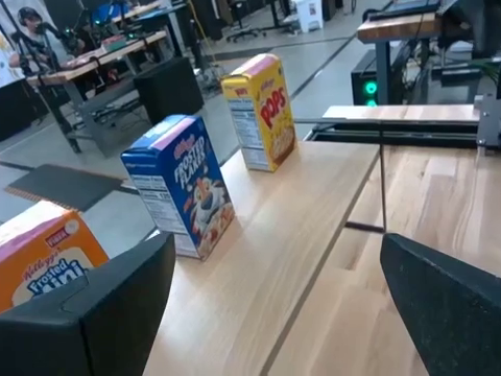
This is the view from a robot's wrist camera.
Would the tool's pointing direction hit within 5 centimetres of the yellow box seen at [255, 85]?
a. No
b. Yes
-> b.
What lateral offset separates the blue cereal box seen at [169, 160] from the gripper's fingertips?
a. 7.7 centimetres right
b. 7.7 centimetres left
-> b.
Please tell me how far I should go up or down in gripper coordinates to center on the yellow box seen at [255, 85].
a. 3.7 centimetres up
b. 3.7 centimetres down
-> a.
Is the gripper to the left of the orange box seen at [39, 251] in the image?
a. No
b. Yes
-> a.
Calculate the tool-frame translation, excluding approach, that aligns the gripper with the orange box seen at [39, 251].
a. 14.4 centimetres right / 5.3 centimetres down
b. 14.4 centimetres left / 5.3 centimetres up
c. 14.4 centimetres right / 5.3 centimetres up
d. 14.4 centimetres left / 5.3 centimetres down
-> d.
